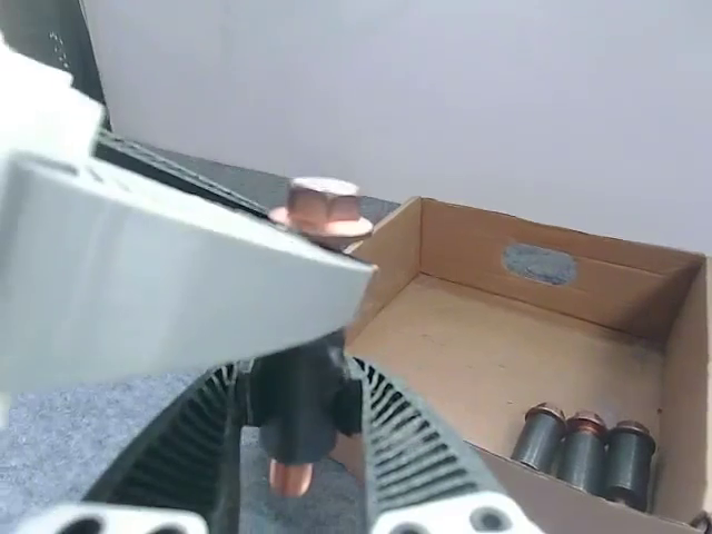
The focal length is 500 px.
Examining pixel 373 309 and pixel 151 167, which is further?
pixel 373 309

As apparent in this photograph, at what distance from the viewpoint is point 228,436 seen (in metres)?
0.094

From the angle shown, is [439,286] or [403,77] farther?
[403,77]

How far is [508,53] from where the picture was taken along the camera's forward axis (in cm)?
41.1

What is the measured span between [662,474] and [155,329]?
0.246 m

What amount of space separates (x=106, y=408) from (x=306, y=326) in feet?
0.827

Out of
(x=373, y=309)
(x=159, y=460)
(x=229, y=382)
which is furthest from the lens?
(x=373, y=309)

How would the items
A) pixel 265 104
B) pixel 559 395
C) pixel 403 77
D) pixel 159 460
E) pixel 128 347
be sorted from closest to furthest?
pixel 128 347 → pixel 159 460 → pixel 559 395 → pixel 403 77 → pixel 265 104

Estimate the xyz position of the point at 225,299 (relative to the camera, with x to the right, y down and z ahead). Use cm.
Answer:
(-1.9, 0.4, 6.8)

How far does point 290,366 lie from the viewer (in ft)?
0.341

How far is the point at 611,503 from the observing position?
0.170m

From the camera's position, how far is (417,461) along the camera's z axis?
0.087 metres

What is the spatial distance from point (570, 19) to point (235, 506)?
1.341 feet

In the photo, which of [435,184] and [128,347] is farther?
[435,184]

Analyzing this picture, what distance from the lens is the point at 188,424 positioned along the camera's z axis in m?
0.093

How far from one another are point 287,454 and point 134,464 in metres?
0.038

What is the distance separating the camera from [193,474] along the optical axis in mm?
84

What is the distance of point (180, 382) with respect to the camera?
0.996 feet

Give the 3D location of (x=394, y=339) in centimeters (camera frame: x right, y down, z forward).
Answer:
(1.9, 4.8, 33.1)

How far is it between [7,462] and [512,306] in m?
0.318

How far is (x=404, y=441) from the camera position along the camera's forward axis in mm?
92

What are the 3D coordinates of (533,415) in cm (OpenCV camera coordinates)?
(8.6, 7.6, 25.8)

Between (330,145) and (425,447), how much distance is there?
48.4 centimetres
